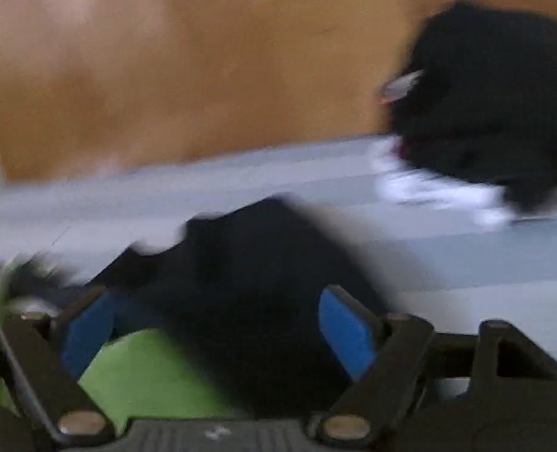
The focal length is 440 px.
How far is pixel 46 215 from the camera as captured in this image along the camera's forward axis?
587 mm

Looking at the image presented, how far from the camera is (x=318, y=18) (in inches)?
18.41

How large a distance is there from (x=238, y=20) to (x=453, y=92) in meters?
0.300

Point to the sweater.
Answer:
(255, 277)

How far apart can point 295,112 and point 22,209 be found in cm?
46.2

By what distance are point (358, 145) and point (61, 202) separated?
43.6 cm

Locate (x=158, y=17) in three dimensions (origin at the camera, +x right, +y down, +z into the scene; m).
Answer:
(-0.146, -0.263, 0.501)

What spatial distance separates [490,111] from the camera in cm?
28.5

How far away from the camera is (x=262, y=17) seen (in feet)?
1.579

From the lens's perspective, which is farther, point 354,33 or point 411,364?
point 354,33

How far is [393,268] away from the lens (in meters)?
0.346

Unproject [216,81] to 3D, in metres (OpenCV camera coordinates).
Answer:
(-0.076, -0.184, 0.540)

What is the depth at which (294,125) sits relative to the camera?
55.3cm

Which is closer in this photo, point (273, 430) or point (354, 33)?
point (273, 430)

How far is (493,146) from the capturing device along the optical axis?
0.293 meters

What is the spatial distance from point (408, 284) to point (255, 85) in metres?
0.326

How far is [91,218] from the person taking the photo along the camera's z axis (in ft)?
1.762
